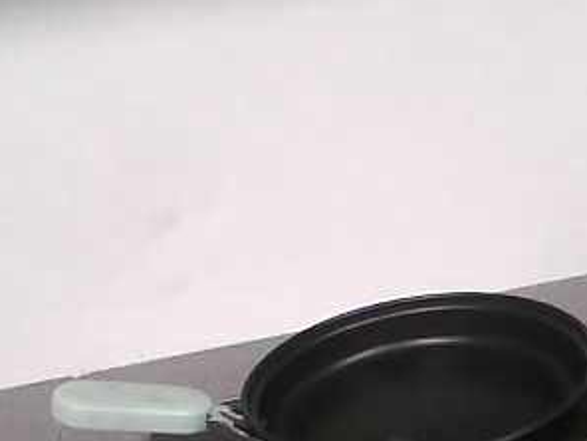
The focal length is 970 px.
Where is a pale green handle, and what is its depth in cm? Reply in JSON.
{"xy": [131, 410], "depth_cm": 40.2}
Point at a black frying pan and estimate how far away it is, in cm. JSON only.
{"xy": [421, 382], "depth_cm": 50.2}
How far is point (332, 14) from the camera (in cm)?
64.8
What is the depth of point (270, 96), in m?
0.663
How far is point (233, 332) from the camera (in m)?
0.733
